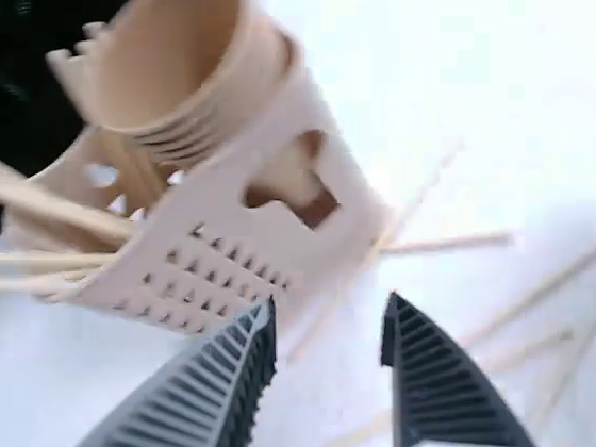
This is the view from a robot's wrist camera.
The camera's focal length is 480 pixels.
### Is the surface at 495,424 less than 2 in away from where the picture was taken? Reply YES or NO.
NO

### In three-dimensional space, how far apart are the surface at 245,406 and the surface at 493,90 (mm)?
283 mm

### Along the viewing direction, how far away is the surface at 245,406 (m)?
0.098 m

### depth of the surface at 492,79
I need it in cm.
31.6 cm

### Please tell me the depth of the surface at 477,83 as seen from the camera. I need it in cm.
31.9 cm

